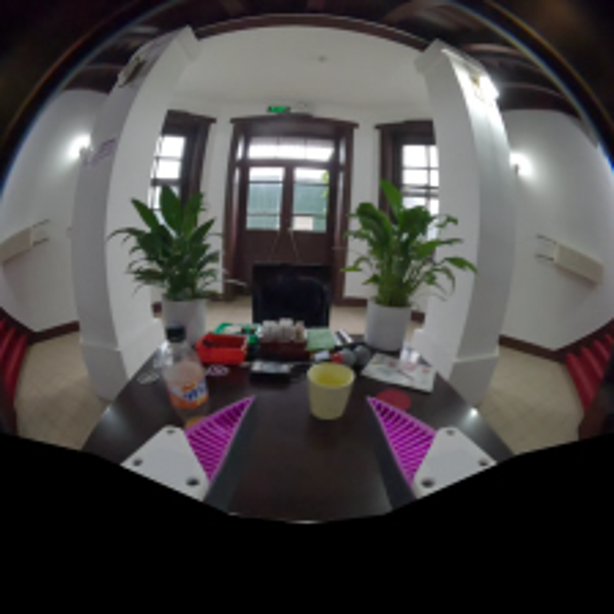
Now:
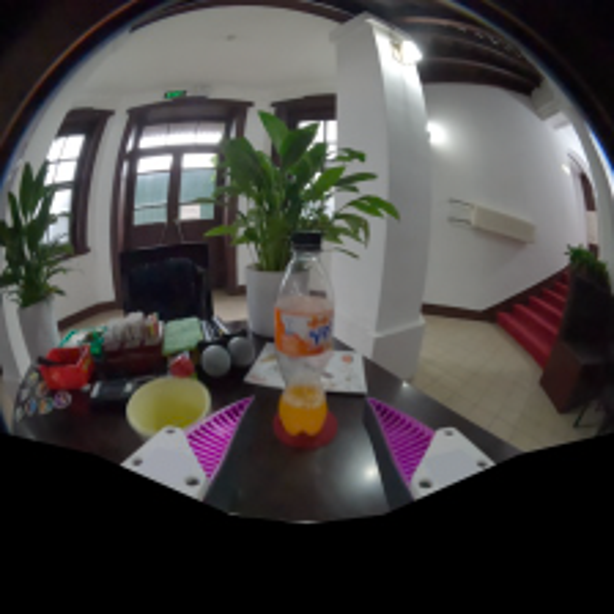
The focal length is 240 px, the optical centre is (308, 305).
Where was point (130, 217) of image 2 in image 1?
[242, 221]
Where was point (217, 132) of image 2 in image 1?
[327, 150]
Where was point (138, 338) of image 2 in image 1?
[288, 337]
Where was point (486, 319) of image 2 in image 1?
[556, 359]
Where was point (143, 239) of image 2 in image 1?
[256, 243]
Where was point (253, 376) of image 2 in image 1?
[366, 371]
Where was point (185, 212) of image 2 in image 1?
[297, 223]
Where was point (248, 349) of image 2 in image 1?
[365, 355]
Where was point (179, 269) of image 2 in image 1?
[309, 287]
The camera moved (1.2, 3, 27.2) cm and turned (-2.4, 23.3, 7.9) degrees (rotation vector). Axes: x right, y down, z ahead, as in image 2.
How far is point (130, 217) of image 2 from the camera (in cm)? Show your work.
Same point in image 1: (242, 221)
Lens distortion: too large to triangulate
Depth by eye: about 260.6 cm
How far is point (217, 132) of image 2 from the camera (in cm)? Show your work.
Same point in image 1: (327, 150)
Lens distortion: too large to triangulate
Depth by eye: about 274.4 cm
